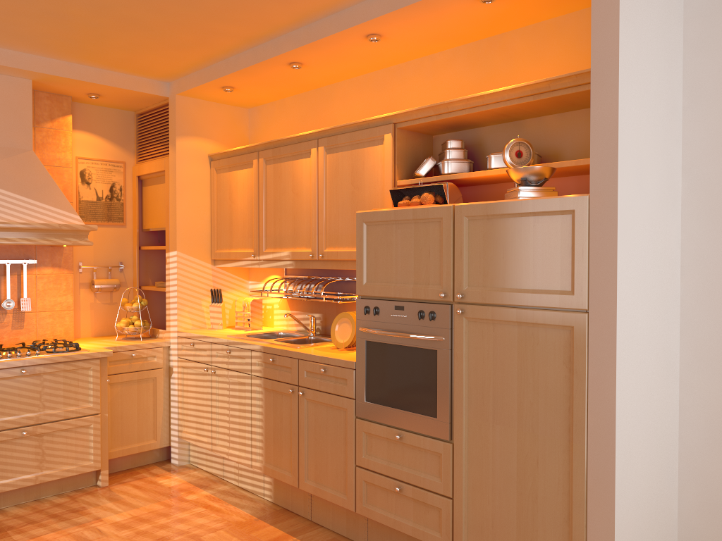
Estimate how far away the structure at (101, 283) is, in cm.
464.7
